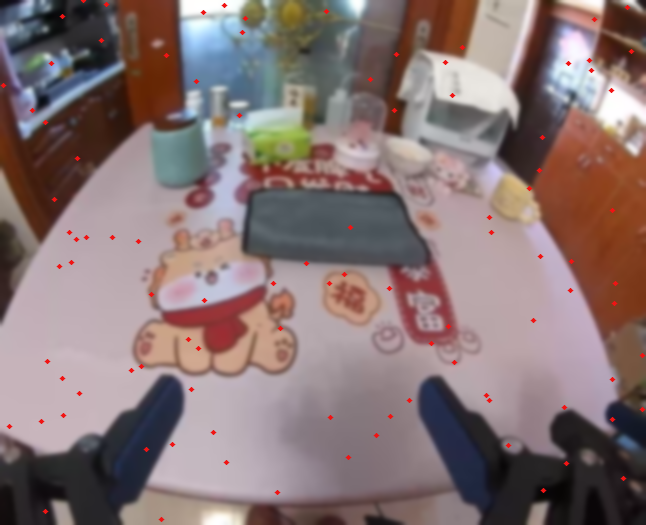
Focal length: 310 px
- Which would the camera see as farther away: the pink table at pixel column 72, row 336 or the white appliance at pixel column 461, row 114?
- The white appliance.
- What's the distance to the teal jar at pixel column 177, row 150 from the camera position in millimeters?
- Approximately 498 mm.
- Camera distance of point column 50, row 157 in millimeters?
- Approximately 1020 mm.
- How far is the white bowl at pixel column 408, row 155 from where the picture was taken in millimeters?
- Approximately 696 mm.
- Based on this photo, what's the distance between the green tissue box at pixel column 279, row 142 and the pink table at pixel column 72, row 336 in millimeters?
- Approximately 530 mm.
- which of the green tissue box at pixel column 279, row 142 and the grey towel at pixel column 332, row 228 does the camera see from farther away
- The green tissue box.
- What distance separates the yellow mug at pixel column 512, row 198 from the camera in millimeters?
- Approximately 631 mm.
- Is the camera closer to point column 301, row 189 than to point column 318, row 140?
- Yes.
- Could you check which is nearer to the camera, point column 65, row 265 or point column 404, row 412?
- Point column 404, row 412.
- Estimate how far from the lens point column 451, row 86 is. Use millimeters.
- Approximately 601 mm.
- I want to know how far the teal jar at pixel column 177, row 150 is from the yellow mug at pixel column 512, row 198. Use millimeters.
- Approximately 724 mm.
